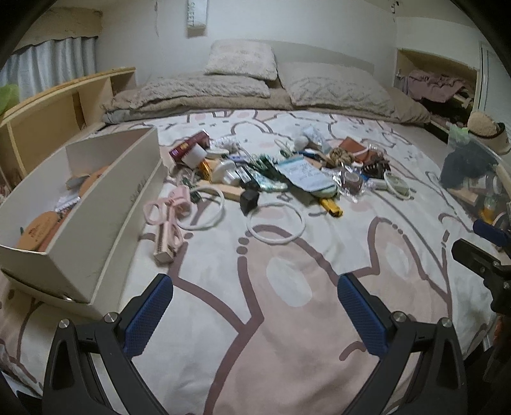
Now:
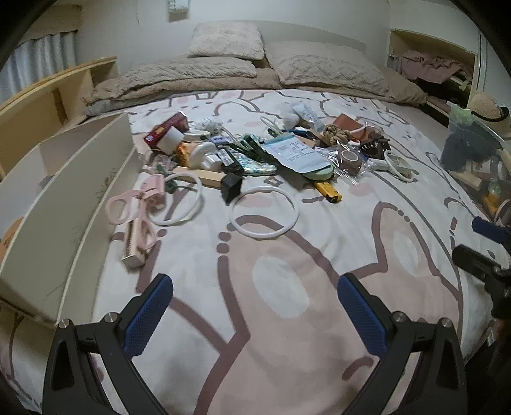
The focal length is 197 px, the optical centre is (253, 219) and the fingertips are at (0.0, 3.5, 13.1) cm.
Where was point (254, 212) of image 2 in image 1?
[268, 223]
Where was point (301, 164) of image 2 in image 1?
[308, 184]
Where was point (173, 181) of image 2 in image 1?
[197, 192]
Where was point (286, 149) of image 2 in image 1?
[297, 170]
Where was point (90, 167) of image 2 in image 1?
[127, 174]
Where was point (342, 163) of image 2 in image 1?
[344, 183]
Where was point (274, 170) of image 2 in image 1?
[285, 188]
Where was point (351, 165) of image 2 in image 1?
[352, 185]
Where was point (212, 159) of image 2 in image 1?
[232, 175]
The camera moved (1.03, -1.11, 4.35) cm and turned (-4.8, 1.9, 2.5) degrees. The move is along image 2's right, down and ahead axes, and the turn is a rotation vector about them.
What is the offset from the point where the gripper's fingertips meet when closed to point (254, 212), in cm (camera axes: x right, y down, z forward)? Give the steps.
Match in image 1: (268, 223)
Lens distortion: small
With the camera's turn undone = (268, 223) rotated by (4.8, -1.9, -2.5) degrees = (261, 206)
Disparity in x = 261 − 254 = 7 px, too small to triangulate
Estimated depth ≈ 23.0 cm
Right of the camera = (x − centre x) × depth ÷ focal length = (254 − 253) × 23.0 ÷ 197 = 0.1 cm
Down from the camera = (y − centre y) × depth ÷ focal length = (212 − 219) × 23.0 ÷ 197 = -0.8 cm
From the fingertips = (right, down, depth) − fingertips = (0.1, -0.8, 23.0) − (0.0, 3.5, 13.1) = (0.1, -4.3, 9.9) cm
Between the fingers? no
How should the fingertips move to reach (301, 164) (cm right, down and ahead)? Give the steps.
Match in image 1: (308, 184)
Lens distortion: small
With the camera's turn undone = (308, 184) rotated by (4.8, -1.9, -2.5) degrees = (300, 165)
Disparity in x = 300 − 301 = -1 px, too small to triangulate
Estimated depth ≈ 25.8 cm
Right of the camera ≈ 6.6 cm
Down from the camera ≈ -7.5 cm
From the fingertips = (right, down, depth) − fingertips = (6.6, -7.5, 25.8) − (0.0, 3.5, 13.1) = (6.6, -11.0, 12.7) cm
Between the fingers? no
